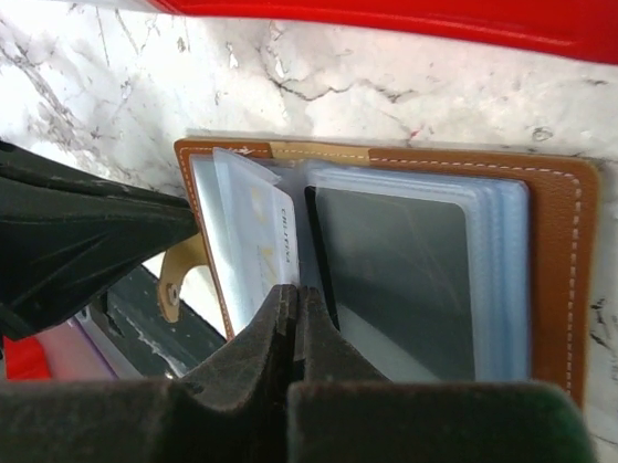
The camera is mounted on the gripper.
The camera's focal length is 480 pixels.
<question>the depth at point (37, 192), in cm?</question>
<answer>16.9 cm.</answer>
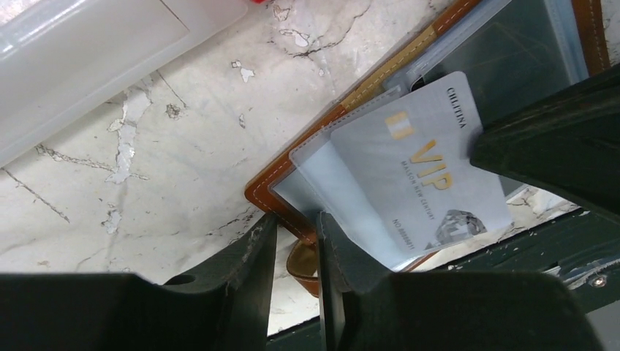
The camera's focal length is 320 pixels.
<question>the depth at point (449, 161), in cm?</question>
<answer>13.2 cm.</answer>
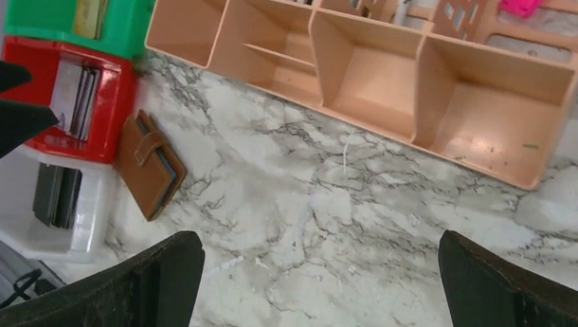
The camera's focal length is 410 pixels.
<question>the depth at point (461, 14), in cm?</question>
<answer>26.7 cm.</answer>
